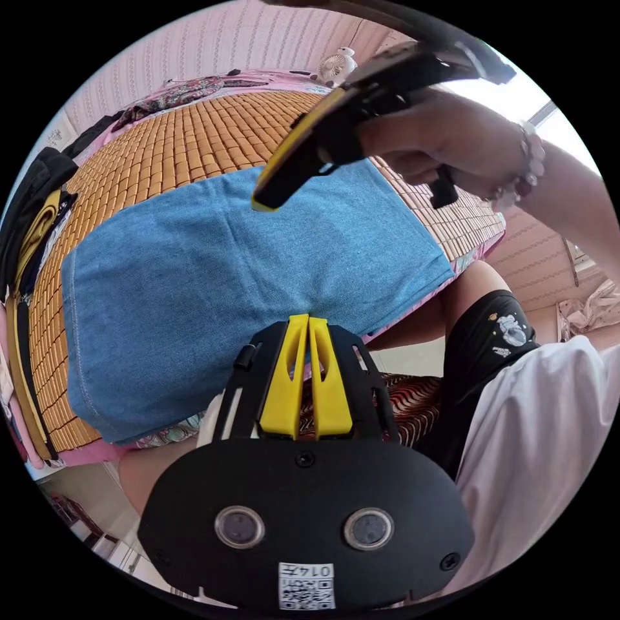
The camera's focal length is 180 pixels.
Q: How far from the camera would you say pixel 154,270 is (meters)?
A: 0.147 meters.
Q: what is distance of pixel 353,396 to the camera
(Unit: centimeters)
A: 7.1 centimeters.
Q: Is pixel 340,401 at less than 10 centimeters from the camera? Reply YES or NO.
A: YES.
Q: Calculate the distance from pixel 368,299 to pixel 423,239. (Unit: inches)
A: 6.8 inches.
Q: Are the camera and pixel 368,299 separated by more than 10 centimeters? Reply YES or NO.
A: YES.
